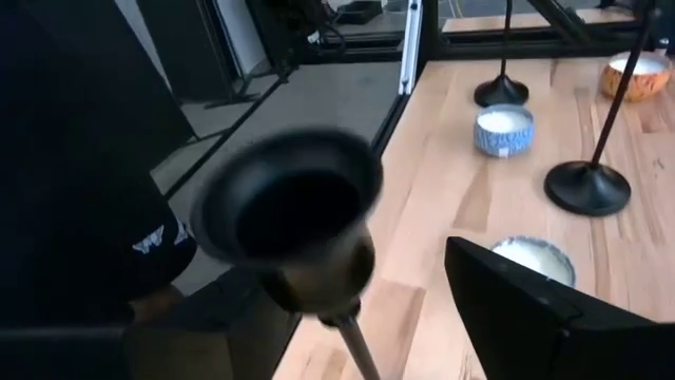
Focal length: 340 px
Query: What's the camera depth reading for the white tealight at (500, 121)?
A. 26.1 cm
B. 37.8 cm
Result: B.
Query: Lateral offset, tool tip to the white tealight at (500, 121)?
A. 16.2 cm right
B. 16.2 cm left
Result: A.
